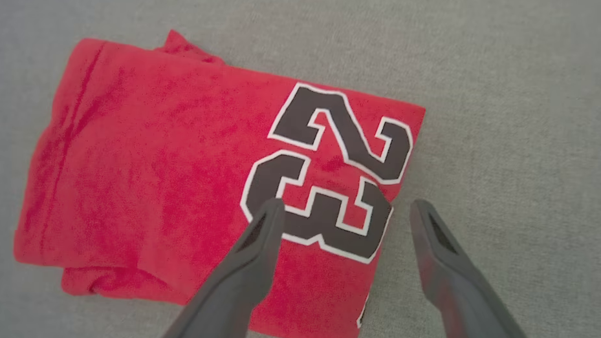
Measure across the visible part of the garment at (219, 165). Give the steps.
Real span ≈ 14.9 cm
Edges: (178, 302), (248, 70)
Apparent span = √((248 - 178)² + (302 - 70)²) = 242 px
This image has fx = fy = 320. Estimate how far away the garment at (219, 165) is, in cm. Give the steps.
Distance from the camera = focal length · real span / apparent span = 320 · 14.9 / 242 = 19.7 cm
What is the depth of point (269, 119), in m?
0.186
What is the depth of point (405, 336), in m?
0.187
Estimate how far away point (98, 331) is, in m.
0.204
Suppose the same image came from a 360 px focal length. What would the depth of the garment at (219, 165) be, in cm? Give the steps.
Distance from the camera = focal length · real span / apparent span = 360 · 14.9 / 242 = 22.2 cm
